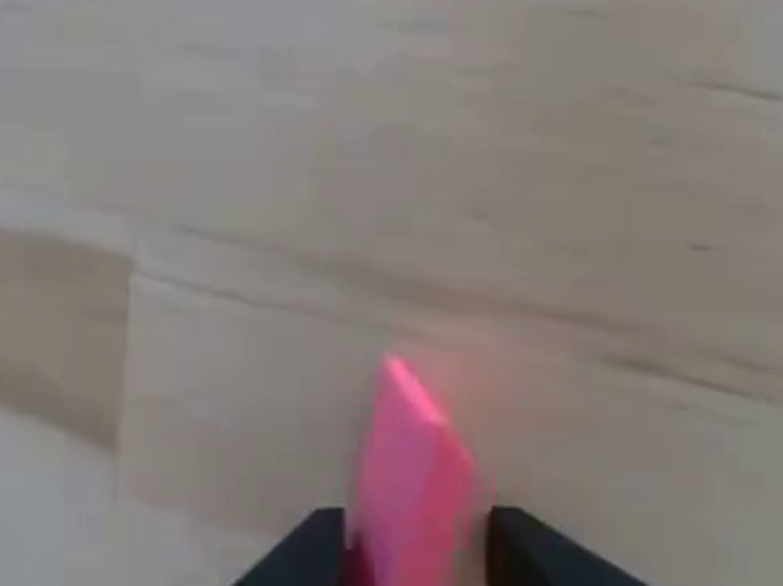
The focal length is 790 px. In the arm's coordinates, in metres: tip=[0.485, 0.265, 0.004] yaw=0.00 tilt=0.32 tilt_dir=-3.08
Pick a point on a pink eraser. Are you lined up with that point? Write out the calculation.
Pink eraser: pixel (414, 468)
Where the gripper would land: (429, 540)
Offset right in the picture ≈ -0.002 m
Offset up in the picture ≈ 0.012 m
Picture right, in the arm's axes = (cos(yaw), sin(yaw)) = (cos(0.00), sin(0.00)) = (1.000, 0.000)
Picture up, in the arm's axes = (-sin(yaw), cos(yaw)) = (0.000, 1.000)
Move = offset right · picture right + offset up · picture up = -0.002 · (1.000, 0.000) + 0.012 · (0.000, 1.000) = (-0.002, 0.012) m
Target = tip + move = (0.485, 0.265) + (-0.002, 0.012) = (0.483, 0.277) m
Length of the move = √((-0.002)² + 0.012²) = 0.012 m
Lined up (within 0.02 m)? 0.012 < 0.02, so yes
